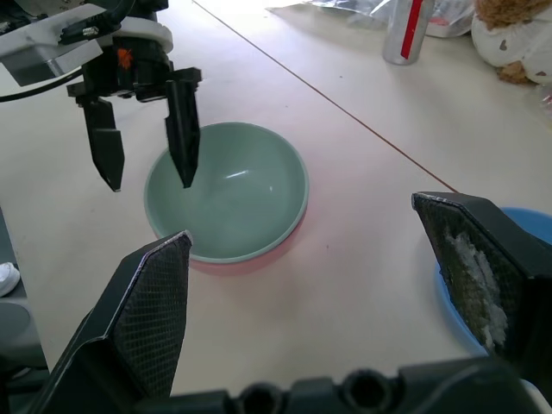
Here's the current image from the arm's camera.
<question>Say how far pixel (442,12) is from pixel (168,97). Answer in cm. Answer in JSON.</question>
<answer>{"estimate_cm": 45.8}</answer>
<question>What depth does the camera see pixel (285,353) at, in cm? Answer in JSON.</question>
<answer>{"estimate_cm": 25.2}</answer>
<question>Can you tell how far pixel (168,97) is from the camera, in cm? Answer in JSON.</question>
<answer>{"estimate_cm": 21.6}</answer>
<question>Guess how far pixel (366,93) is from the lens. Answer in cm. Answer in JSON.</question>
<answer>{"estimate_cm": 44.5}</answer>
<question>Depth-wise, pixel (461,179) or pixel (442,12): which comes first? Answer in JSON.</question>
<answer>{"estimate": "pixel (461,179)"}</answer>
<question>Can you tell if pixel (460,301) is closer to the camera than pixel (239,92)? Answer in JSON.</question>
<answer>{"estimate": true}</answer>
